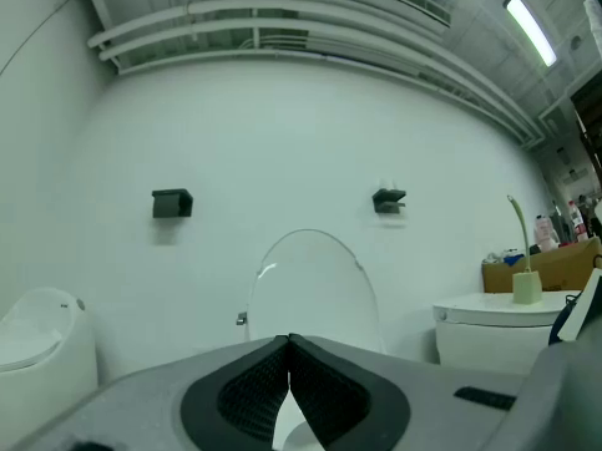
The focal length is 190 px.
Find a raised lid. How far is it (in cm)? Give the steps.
Location: (312, 287)
Edge pixels: (253, 281), (374, 293)
Apparent span = √((374 - 253)² + (293 - 281)²) = 122 px
Real span ≈ 34.6 cm
Distance from the camera = focal length · real span / apparent span = 190 · 34.6 / 122 = 53.9 cm
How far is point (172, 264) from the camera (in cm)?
80.4
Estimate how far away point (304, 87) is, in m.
1.18
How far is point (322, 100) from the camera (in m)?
1.16
